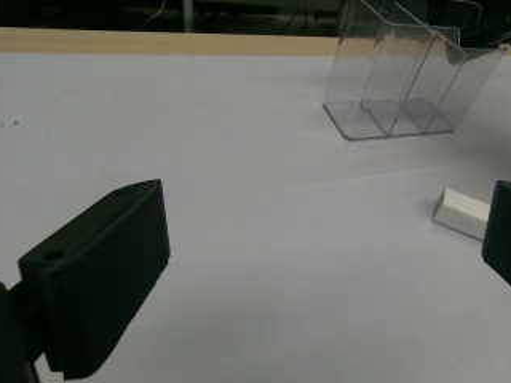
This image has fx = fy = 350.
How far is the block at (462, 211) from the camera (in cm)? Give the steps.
Actual size ≈ 2.7 cm
Endpoints: (455, 231), (468, 196)
Size in the image = sqrt((468 - 455)^2 + (231 - 196)^2) = 37 px
Distance = focal length * actual size / size in the image = 350 * 2.7 / 37 = 25.5 cm
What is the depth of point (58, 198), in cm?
20.8
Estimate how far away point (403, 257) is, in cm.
22.7
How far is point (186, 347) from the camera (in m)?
0.17
